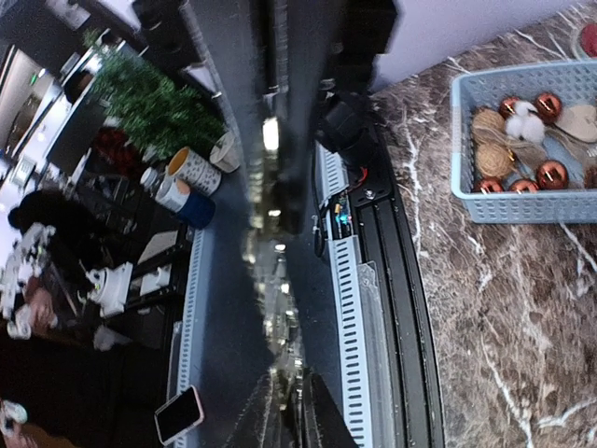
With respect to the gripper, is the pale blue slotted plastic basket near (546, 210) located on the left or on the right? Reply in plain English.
For alignment with the pale blue slotted plastic basket near (546, 210), the direction of travel is right.
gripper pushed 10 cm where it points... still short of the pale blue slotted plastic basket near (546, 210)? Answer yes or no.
yes
